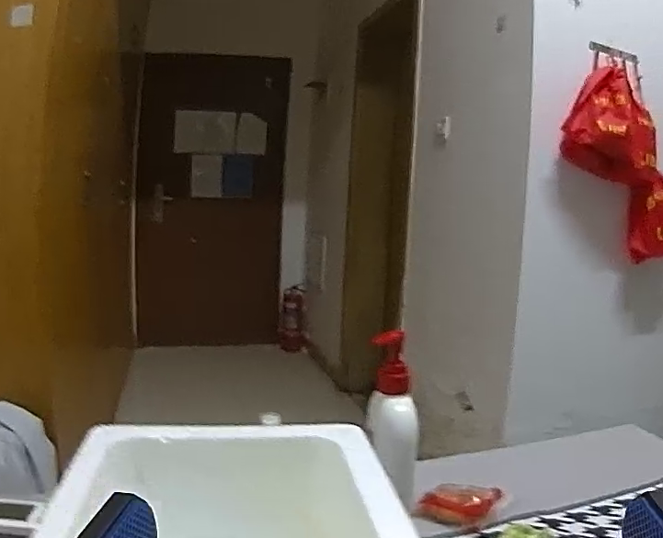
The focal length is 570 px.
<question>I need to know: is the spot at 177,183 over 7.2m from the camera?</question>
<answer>no</answer>
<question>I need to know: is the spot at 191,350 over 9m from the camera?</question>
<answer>no</answer>
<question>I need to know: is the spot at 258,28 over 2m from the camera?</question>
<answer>yes</answer>
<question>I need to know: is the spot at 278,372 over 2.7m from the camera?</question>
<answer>yes</answer>
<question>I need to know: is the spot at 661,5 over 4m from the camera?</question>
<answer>no</answer>
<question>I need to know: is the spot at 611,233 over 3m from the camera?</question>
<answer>no</answer>
